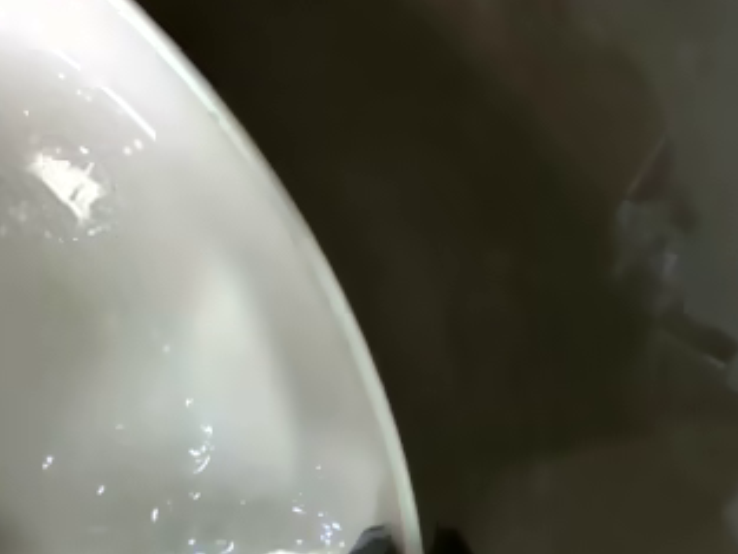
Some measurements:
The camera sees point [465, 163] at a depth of 99 millimetres.
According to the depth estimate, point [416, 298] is 105 millimetres from the camera.
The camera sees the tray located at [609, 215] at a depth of 98 millimetres.
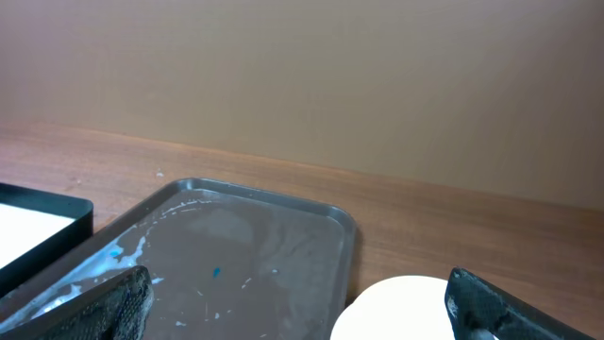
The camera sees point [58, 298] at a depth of 290 millimetres.
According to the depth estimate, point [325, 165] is 624 millimetres from the camera.
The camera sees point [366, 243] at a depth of 410 millimetres.
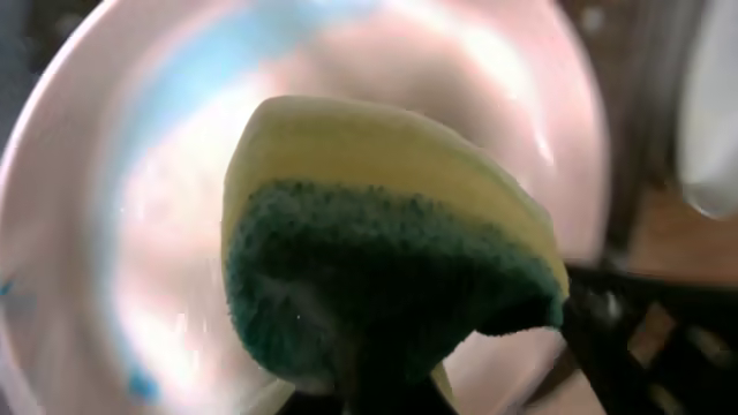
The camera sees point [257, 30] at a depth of 100 millimetres.
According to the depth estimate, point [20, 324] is 91 millimetres from the camera.
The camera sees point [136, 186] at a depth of 96 millimetres.
